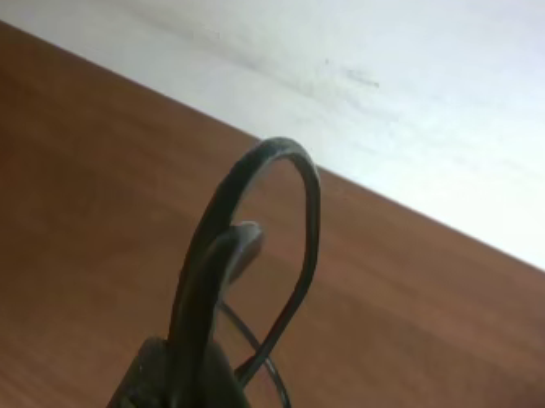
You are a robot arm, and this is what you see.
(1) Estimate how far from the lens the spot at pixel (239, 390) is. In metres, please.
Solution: Approximately 0.076 metres.
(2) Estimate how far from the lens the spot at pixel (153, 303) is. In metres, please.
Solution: Approximately 0.589 metres.
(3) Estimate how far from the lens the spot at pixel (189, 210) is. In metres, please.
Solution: Approximately 0.653 metres.
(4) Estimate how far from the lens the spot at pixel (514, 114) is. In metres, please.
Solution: Approximately 0.553 metres.
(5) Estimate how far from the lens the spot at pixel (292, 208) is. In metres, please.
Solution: Approximately 0.691 metres.
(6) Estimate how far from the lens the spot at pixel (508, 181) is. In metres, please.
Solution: Approximately 0.632 metres.
